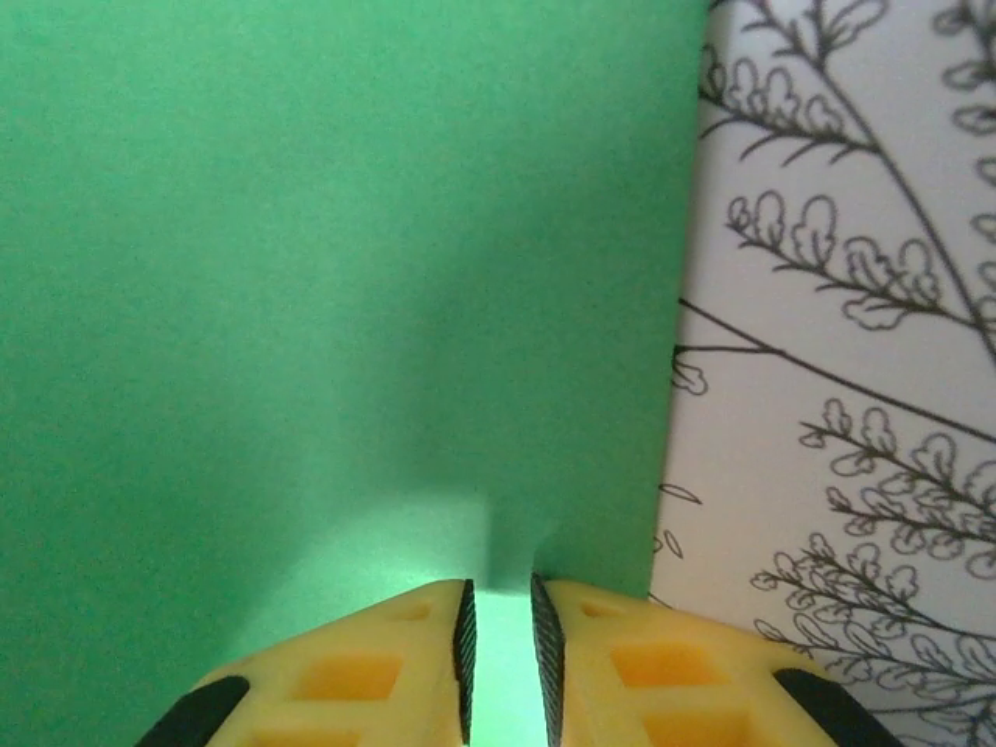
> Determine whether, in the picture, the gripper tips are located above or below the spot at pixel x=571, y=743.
above
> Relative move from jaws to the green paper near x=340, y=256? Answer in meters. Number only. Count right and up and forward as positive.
[-0.019, +0.055, -0.003]
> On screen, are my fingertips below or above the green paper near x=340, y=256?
below
